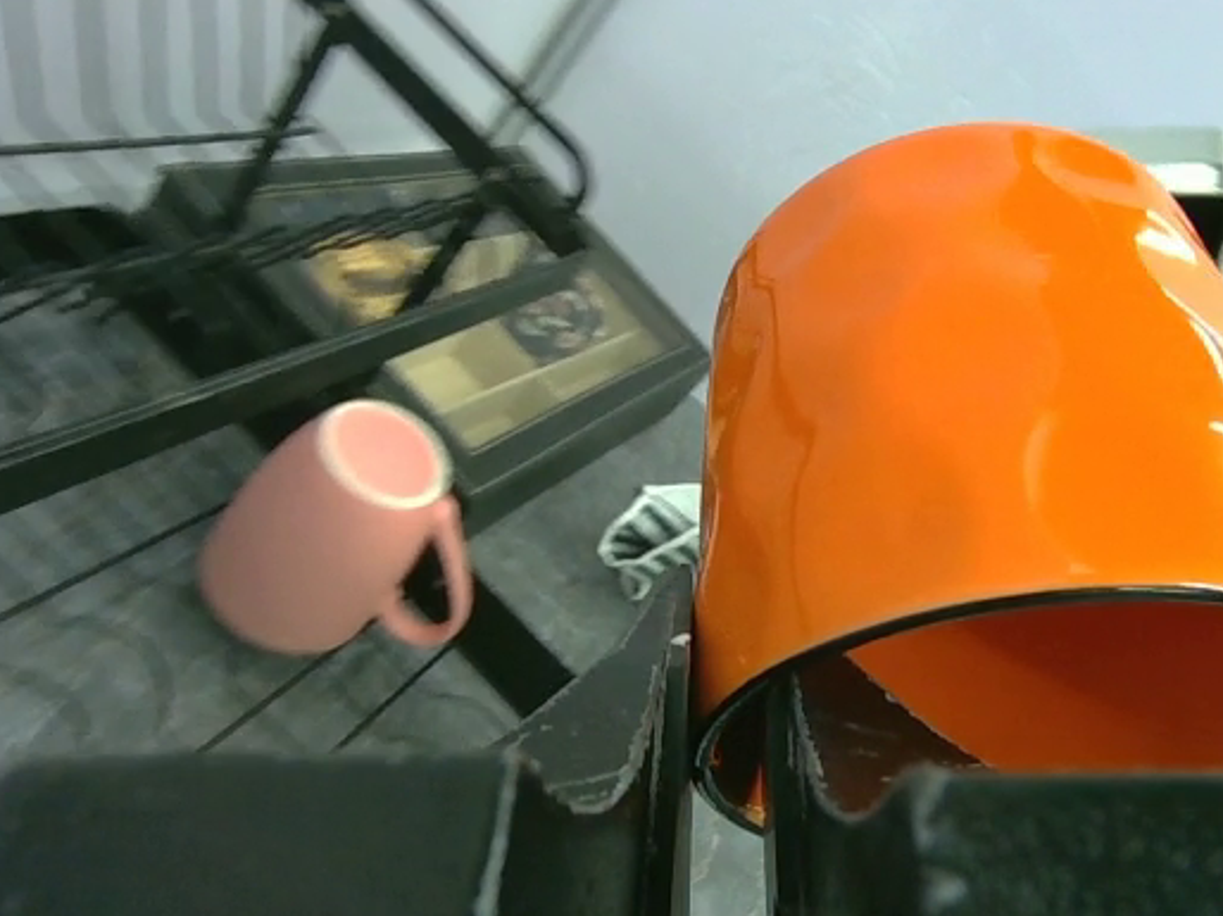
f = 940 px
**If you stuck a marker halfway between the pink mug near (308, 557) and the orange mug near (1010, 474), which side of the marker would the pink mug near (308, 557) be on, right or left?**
Left.

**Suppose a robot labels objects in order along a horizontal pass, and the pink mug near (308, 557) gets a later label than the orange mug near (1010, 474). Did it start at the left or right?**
Right.

